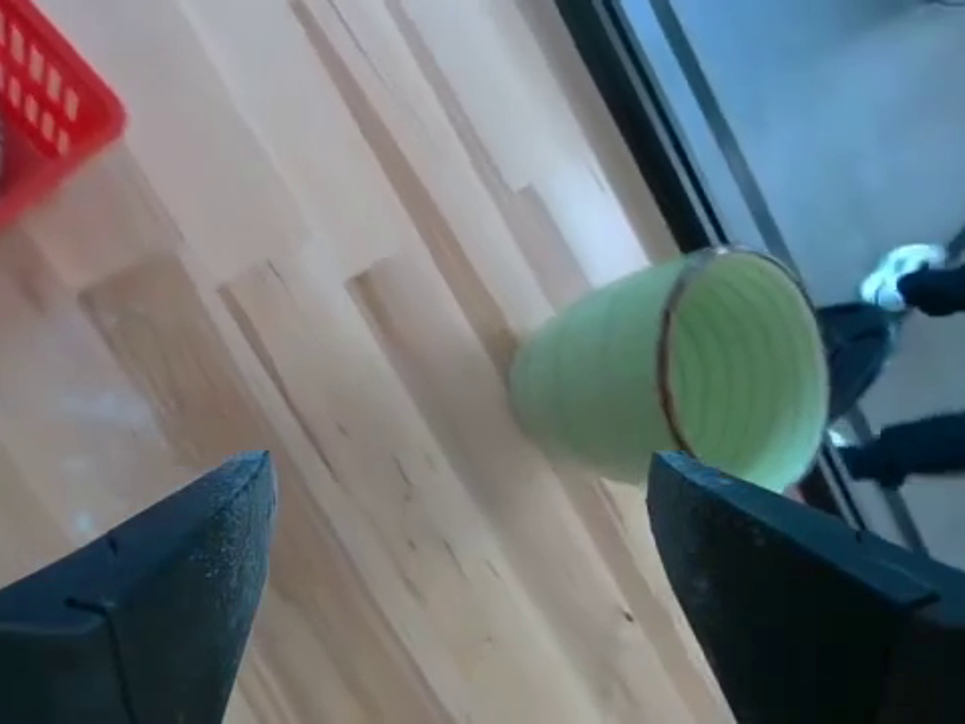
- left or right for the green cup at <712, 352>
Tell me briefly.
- The green cup at <712, 352> lies to the gripper's right.
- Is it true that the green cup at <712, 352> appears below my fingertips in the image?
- No.
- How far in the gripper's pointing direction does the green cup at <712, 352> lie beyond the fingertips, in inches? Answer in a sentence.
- The forward offset of the green cup at <712, 352> from the gripper's fingertips along the tool axis is 6.3 inches.
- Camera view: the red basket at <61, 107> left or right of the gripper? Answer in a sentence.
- To grasp the red basket at <61, 107>, the jaws have to slide left.
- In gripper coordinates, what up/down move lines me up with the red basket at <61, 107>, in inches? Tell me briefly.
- Go 2.3 inches up.
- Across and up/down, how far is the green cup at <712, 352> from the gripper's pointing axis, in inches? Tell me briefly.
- Move the gripper 4.6 inches right and 1.4 inches down.
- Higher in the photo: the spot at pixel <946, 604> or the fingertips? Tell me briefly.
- The fingertips are higher in the photo.
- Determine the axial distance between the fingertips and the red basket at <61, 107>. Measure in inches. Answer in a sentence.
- The fingertips would draw even with the red basket at <61, 107> after a forward move of 4.7 inches.
